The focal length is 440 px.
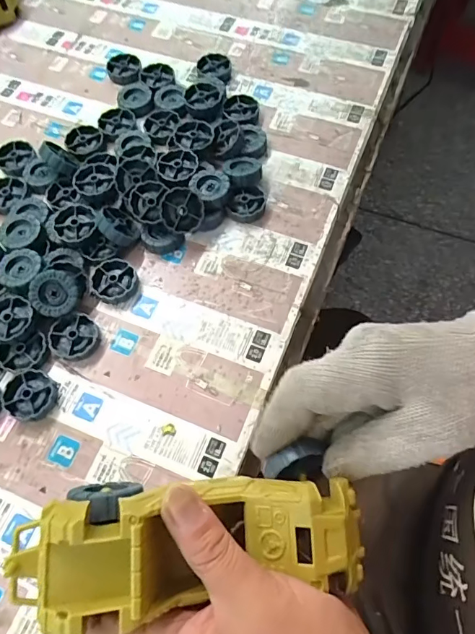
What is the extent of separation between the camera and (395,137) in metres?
1.23

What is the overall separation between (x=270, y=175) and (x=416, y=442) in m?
0.30

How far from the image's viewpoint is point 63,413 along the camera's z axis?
348mm

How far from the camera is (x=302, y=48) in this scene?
20.02 inches

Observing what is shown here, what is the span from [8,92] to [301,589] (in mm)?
569

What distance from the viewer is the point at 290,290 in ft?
1.27

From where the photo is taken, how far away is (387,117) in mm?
477

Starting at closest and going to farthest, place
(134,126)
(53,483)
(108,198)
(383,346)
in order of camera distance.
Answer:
1. (383,346)
2. (53,483)
3. (108,198)
4. (134,126)

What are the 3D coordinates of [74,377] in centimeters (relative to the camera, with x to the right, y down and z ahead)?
(-13.3, 4.9, 35.9)

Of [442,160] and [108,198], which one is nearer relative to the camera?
[108,198]

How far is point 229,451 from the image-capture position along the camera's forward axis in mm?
332

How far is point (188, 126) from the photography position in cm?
43.9

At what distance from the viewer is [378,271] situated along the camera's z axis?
3.765 feet

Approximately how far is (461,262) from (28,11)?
3.484ft

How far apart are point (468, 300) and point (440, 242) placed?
0.568 ft

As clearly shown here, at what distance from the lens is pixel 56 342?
0.37m

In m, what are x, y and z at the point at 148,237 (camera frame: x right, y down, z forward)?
(-0.081, -0.072, 0.401)

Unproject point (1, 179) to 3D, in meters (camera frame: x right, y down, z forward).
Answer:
(-0.234, -0.137, 0.439)

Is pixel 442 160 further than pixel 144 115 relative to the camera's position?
Yes

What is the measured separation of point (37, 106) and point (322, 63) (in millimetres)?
321

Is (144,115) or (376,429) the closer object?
(376,429)

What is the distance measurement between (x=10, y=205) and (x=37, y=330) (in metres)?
0.14

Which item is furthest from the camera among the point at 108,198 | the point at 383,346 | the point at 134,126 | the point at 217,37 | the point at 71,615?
the point at 217,37
